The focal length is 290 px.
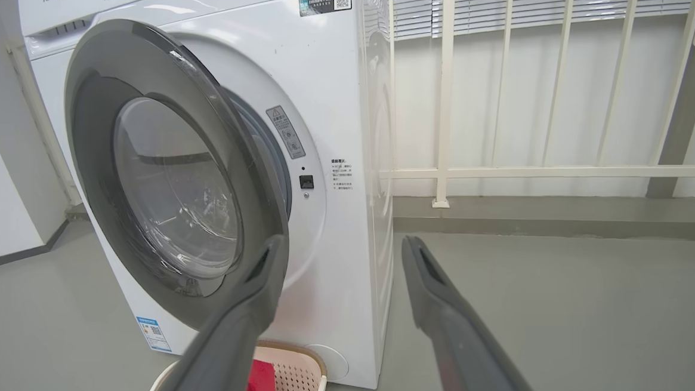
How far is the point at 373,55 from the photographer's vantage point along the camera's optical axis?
449mm

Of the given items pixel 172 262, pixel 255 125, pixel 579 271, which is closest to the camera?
pixel 255 125

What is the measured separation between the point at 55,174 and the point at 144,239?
56.14 inches

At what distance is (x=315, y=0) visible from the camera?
35.1 centimetres

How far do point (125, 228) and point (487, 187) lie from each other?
1282 mm

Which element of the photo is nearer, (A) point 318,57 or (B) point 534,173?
(A) point 318,57

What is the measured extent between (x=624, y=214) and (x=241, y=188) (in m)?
1.358

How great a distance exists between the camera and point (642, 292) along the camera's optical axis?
0.775 meters

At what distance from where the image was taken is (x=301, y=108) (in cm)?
39.9

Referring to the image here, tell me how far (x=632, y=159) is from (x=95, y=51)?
1621 mm

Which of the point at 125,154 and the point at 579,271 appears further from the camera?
the point at 579,271

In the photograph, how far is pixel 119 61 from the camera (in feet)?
1.135

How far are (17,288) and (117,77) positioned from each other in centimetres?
130.0

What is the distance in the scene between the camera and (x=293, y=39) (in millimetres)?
370

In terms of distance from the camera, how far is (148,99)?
41.1 cm

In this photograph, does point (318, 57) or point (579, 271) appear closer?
point (318, 57)

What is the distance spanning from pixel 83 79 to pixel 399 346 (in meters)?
0.781

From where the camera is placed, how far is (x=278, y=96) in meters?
0.414

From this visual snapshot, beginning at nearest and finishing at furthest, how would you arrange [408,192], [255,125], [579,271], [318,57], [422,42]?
[318,57] → [255,125] → [579,271] → [422,42] → [408,192]

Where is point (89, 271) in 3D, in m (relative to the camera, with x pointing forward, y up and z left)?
(1.100, -0.309, 1.043)

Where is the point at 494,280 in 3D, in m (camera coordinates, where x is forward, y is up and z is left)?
(0.882, -0.252, -0.433)

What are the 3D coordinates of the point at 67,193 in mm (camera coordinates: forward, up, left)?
(1443, 12, 1496)

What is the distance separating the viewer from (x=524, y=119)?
114.2 centimetres
